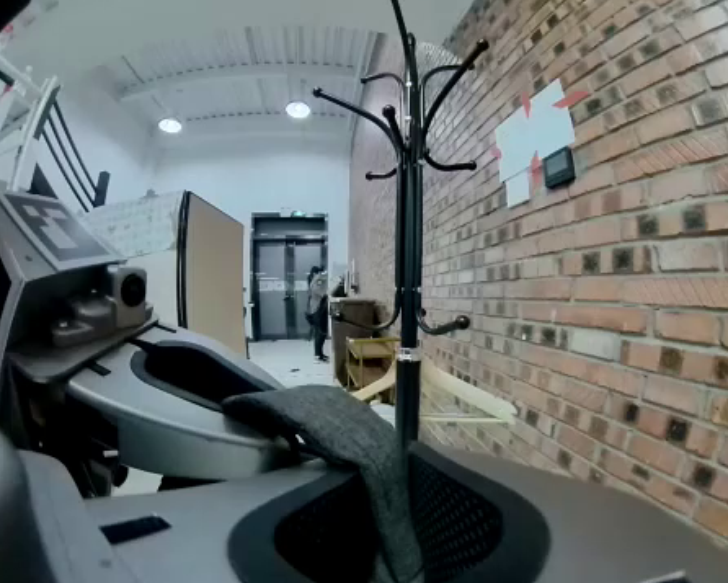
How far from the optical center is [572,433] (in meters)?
0.392

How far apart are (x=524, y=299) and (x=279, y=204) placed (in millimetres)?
4821

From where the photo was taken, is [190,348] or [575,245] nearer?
[190,348]

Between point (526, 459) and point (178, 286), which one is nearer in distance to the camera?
point (526, 459)

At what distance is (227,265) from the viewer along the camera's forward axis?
6.341ft

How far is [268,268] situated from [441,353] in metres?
4.315

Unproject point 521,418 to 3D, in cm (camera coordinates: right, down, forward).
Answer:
(45.7, 36.9, 56.8)

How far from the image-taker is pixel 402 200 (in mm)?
450

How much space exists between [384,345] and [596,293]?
1560mm

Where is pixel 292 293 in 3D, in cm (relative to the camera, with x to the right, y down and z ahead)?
(-138.2, 1.8, 479.8)

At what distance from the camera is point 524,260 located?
2.007ft

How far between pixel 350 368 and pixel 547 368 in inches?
65.91

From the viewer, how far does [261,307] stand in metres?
4.703

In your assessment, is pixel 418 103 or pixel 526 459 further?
pixel 526 459

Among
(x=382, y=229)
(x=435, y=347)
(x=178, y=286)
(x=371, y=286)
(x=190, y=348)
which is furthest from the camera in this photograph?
(x=371, y=286)

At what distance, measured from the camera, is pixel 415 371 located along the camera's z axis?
1.403 ft

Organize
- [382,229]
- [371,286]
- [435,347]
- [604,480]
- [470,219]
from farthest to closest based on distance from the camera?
[371,286] → [382,229] → [435,347] → [470,219] → [604,480]

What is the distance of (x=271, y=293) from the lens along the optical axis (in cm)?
473.5

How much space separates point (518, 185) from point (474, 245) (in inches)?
11.18

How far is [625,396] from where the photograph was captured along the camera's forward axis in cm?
28.7

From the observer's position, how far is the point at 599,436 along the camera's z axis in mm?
321

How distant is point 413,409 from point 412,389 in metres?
0.042

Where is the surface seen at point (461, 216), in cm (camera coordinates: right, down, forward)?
(39.1, -31.8, 95.4)
